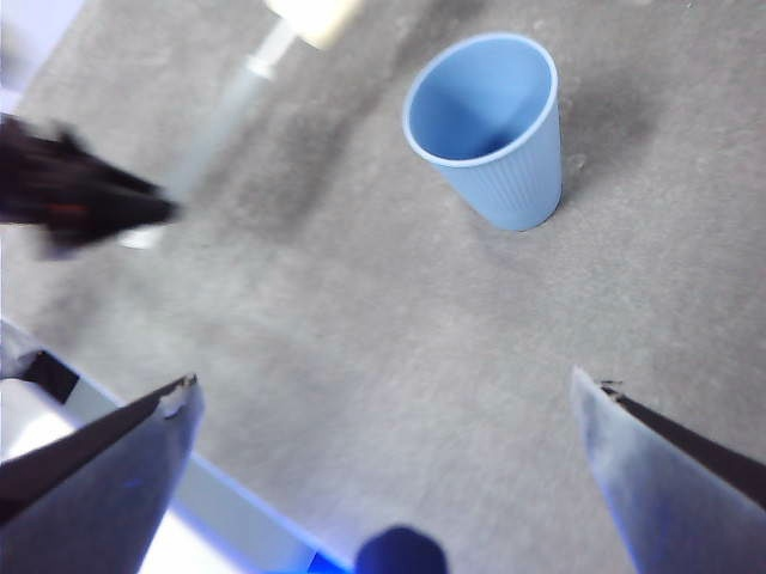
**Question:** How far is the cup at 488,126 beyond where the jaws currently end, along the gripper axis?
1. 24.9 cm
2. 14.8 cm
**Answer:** 1

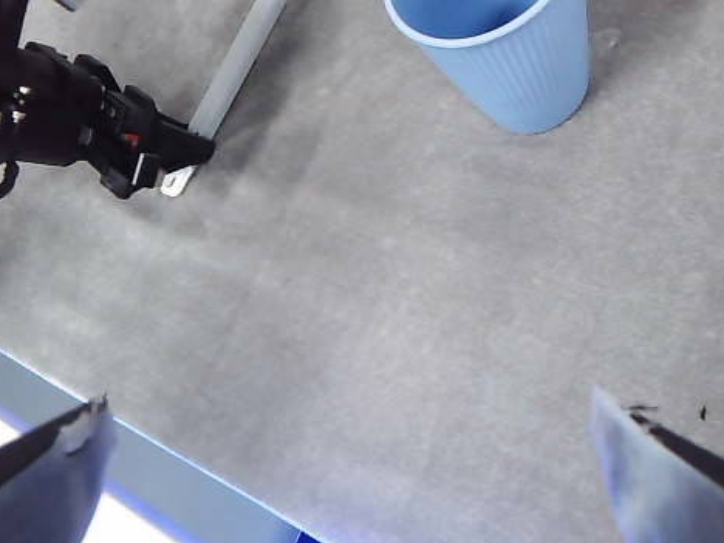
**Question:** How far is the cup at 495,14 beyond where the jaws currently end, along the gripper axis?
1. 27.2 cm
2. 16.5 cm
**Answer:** 1

